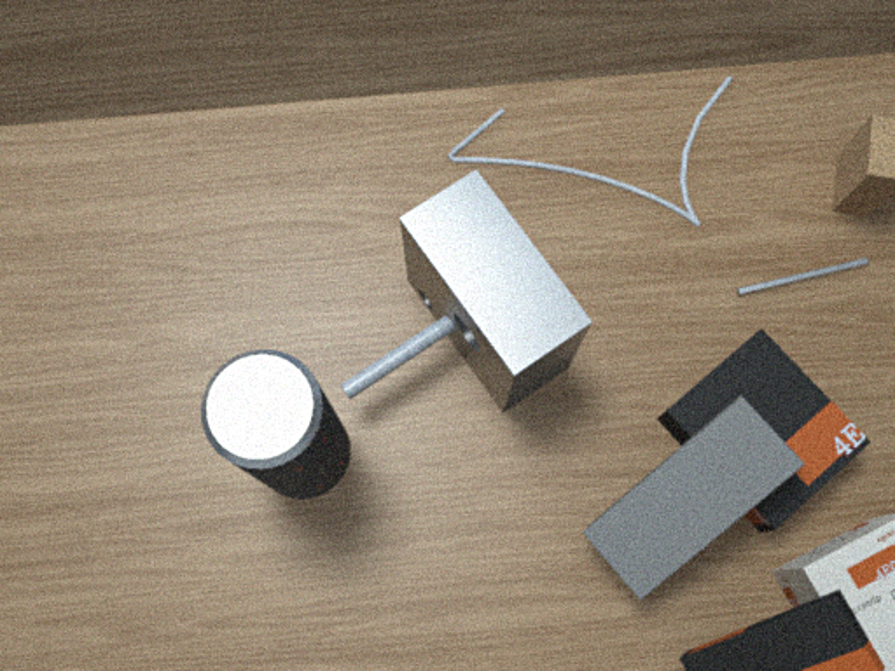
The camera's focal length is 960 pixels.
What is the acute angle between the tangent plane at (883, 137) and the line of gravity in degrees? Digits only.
90
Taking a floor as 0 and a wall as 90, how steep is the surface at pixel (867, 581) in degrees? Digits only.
0
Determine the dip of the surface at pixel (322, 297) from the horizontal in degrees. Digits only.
0
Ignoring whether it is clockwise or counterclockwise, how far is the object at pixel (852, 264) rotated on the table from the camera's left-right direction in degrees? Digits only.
14
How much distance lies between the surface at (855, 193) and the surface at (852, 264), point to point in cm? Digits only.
4.3
